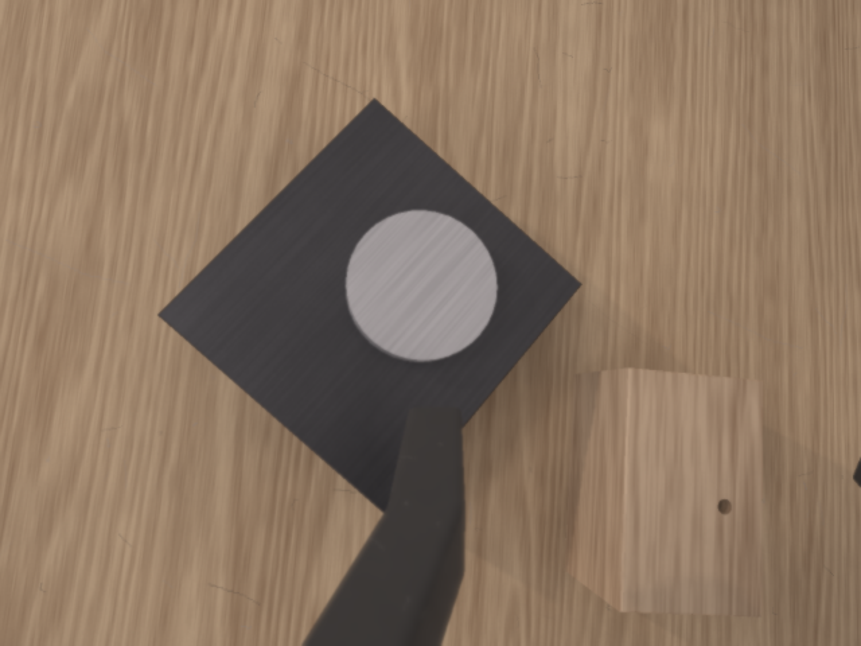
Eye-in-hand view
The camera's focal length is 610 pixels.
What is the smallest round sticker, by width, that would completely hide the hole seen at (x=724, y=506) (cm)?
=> 0.4 centimeters
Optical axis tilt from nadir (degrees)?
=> 11°
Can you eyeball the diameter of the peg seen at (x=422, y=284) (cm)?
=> 4.0 centimeters
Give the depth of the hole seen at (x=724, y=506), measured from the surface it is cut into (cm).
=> 0.4 centimeters
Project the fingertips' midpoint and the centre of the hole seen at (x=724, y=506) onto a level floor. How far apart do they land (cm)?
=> 4.6 centimeters
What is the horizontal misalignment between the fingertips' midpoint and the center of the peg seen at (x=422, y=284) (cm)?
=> 5.6 centimeters
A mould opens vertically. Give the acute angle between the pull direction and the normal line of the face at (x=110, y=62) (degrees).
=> 0°
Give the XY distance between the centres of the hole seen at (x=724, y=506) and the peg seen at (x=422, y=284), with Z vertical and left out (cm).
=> 10.1 centimeters
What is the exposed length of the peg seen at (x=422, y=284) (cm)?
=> 0.8 centimeters
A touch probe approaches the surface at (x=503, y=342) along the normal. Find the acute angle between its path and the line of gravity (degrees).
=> 0°
